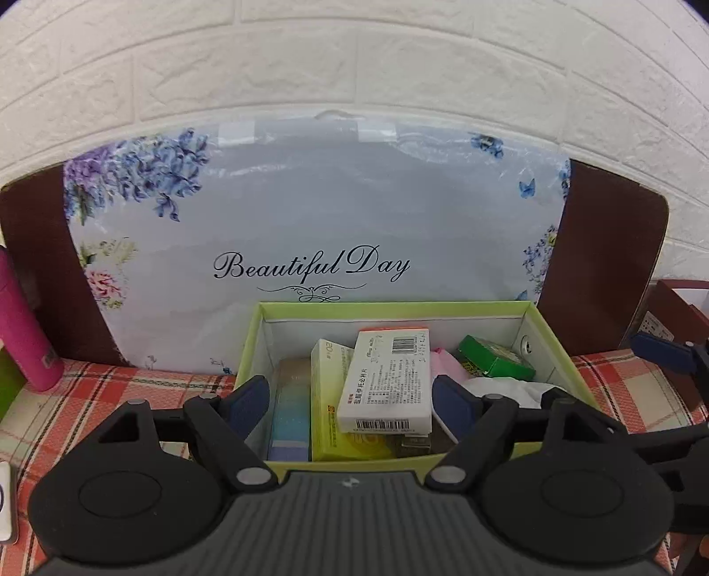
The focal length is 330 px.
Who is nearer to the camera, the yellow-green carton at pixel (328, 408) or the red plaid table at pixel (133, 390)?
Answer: the yellow-green carton
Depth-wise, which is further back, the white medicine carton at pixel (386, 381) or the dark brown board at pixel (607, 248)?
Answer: the dark brown board
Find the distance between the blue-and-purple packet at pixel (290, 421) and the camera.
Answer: 27.3 cm
